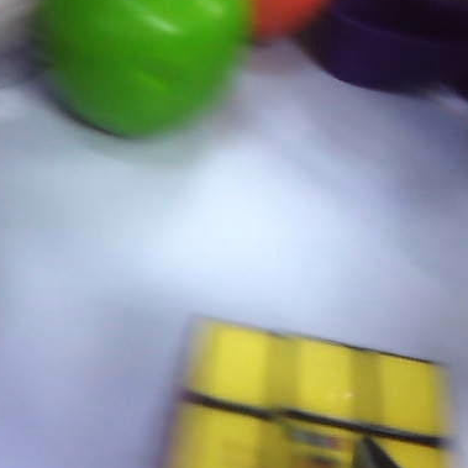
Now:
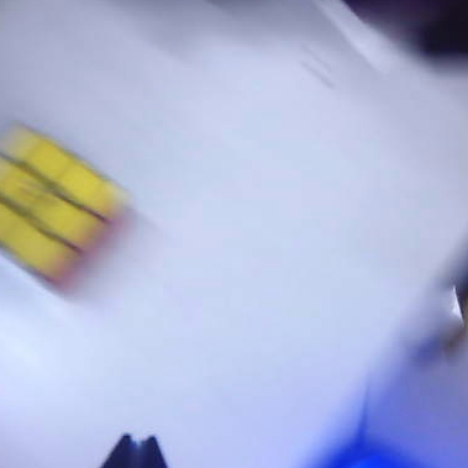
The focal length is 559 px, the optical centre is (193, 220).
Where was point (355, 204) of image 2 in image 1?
out of view
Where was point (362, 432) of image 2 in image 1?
out of view
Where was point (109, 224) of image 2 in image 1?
out of view
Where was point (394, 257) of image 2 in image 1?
out of view
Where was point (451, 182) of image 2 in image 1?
out of view
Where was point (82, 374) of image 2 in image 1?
out of view
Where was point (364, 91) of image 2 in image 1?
out of view
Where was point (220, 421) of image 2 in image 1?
out of view
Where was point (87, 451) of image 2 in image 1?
out of view
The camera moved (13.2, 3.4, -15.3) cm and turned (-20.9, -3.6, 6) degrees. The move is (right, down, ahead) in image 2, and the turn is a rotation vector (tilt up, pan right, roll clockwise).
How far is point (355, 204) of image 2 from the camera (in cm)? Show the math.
Match in image 1: out of view, so can't triangulate
Depth by eye ≈ 34.2 cm
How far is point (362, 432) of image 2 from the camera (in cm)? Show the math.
Match in image 1: out of view, so can't triangulate
Depth by eye ≈ 30.9 cm
